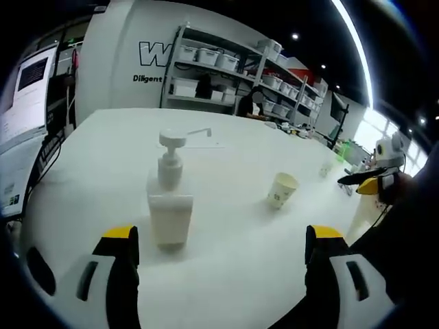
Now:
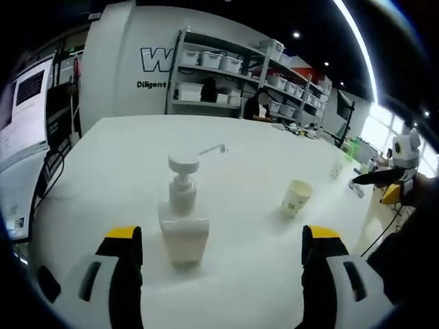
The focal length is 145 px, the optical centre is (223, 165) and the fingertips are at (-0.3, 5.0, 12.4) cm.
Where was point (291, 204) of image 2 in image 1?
[277, 195]
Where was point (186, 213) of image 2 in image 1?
[172, 188]
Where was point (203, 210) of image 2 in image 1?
[188, 187]
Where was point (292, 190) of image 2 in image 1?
[278, 182]
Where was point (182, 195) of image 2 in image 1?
[170, 169]
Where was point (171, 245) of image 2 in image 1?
[157, 221]
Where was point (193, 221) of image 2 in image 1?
[178, 197]
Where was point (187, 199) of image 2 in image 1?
[174, 174]
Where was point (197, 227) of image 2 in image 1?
[182, 203]
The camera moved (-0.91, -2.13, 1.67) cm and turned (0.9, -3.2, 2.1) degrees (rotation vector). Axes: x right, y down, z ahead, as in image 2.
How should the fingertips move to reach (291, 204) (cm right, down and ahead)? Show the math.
Match in image 1: (277, 195)
Lens distortion: small
Corrected for the turn = (277, 195) rotated by (-0.9, 3.2, -2.1) degrees = (288, 196)
Parallax in y = 196 - 204 = -8 px, too small to triangulate
Depth by eye: about 32.5 cm
Right of the camera: about 17.2 cm
Down from the camera: about 9.8 cm
From the fingertips = (right, down, depth) - fingertips = (17.2, 9.8, 32.5) - (-0.3, 5.0, 12.4) = (17.5, 4.8, 20.1) cm
Would closing now pinch that exact spot? no
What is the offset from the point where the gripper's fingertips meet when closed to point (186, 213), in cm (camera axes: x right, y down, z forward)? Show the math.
Match in image 1: (172, 188)
Lens distortion: too large to triangulate
Depth by eye: about 15.7 cm
Right of the camera: about -4.3 cm
Down from the camera: about 5.5 cm
From the fingertips = (right, down, depth) - fingertips = (-4.3, 5.5, 15.7) - (-0.3, 5.0, 12.4) = (-4.0, 0.5, 3.3) cm
Would closing now pinch that exact spot? no
